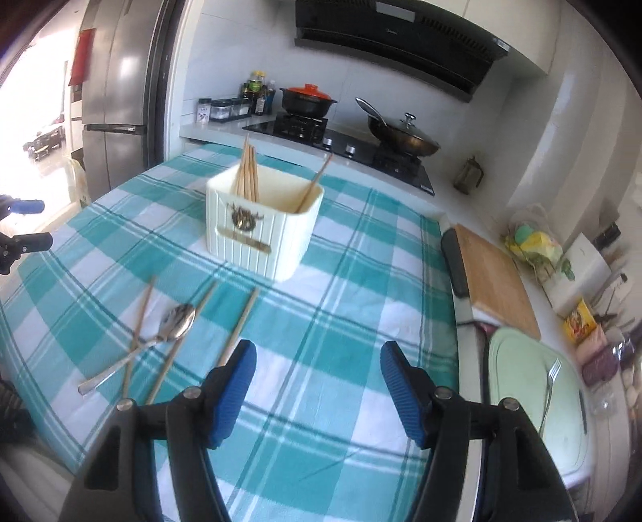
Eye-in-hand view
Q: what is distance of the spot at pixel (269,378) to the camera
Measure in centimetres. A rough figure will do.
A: 28
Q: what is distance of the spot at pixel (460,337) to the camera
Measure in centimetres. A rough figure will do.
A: 36
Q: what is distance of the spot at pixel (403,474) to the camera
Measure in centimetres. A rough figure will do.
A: 21
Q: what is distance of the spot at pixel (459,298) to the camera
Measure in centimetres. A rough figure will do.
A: 42
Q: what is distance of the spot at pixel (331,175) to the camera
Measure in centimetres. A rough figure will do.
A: 73
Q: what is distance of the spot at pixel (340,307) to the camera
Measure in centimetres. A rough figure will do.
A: 38
